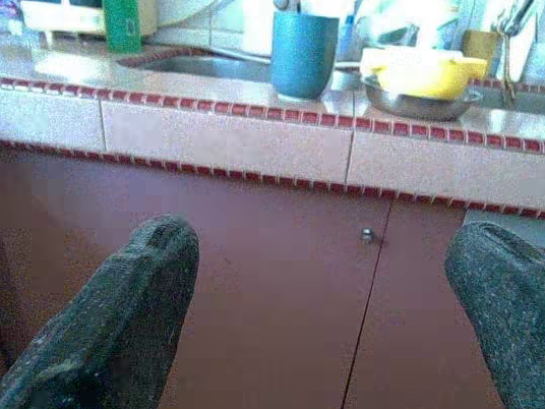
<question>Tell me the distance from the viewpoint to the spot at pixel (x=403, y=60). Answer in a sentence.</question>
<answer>The spot at pixel (x=403, y=60) appears at a camera distance of 0.44 meters.</answer>
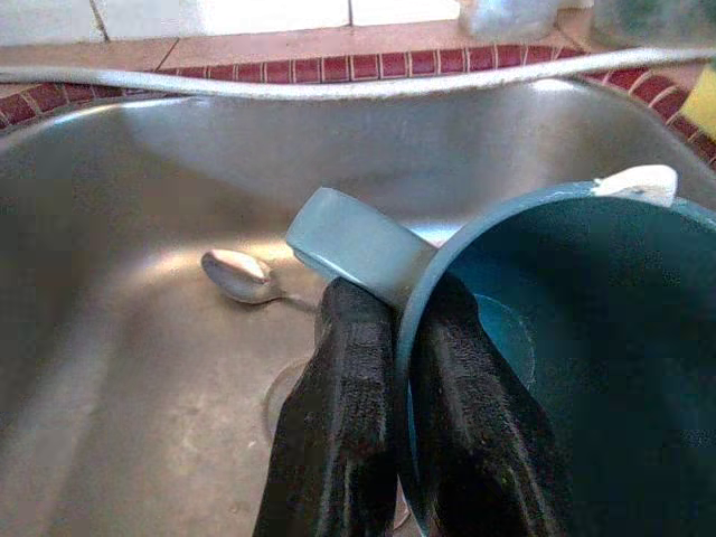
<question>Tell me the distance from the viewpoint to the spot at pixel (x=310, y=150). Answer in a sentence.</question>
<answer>The spot at pixel (x=310, y=150) appears at a camera distance of 0.31 meters.</answer>
